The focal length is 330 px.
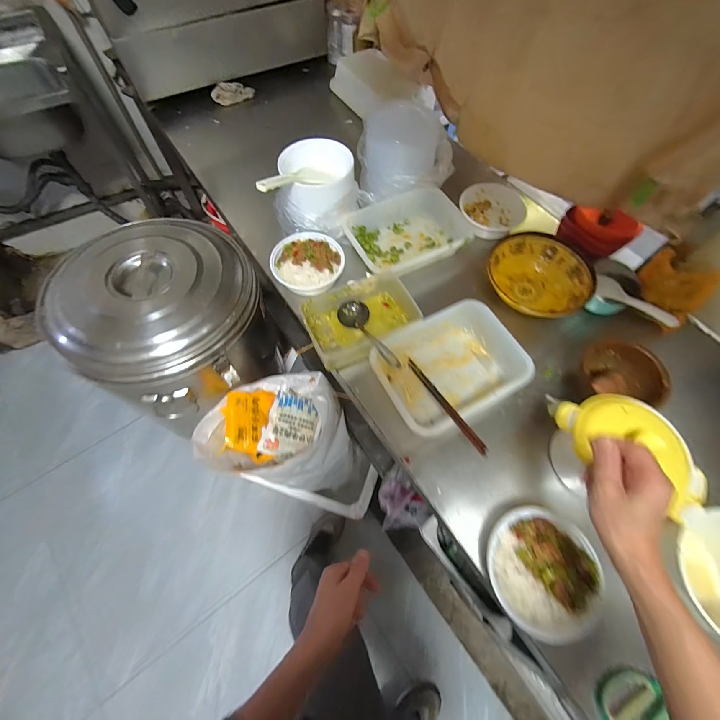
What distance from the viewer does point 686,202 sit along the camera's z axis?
604 millimetres

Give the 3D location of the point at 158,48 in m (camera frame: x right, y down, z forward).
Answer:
(-0.624, -0.963, 1.013)

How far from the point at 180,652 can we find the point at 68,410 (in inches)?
42.11

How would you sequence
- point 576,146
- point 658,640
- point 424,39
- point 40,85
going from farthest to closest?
1. point 40,85
2. point 424,39
3. point 576,146
4. point 658,640

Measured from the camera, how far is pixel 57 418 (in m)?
1.418

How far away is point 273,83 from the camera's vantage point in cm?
122.5

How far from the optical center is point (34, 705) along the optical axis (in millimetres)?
1050

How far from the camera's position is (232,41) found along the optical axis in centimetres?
108.6

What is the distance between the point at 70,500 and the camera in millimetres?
1298

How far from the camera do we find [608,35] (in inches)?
22.89

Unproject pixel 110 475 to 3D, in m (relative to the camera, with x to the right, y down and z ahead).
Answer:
(-1.016, 0.469, 1.332)

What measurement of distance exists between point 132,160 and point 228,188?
0.741 meters

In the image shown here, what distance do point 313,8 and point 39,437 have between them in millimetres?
1966

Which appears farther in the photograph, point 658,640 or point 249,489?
point 249,489

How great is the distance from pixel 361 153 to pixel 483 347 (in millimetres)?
585

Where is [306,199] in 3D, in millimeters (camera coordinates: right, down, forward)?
(-123, -367, 746)

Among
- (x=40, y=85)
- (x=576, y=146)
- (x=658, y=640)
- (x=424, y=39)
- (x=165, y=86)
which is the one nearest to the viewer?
(x=658, y=640)

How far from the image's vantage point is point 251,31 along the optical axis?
43.06 inches

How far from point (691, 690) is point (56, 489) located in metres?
1.854

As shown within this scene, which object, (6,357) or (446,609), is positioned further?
(6,357)

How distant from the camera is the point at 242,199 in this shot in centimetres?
135.0

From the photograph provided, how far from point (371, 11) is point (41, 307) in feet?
4.077

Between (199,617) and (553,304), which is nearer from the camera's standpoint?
(553,304)
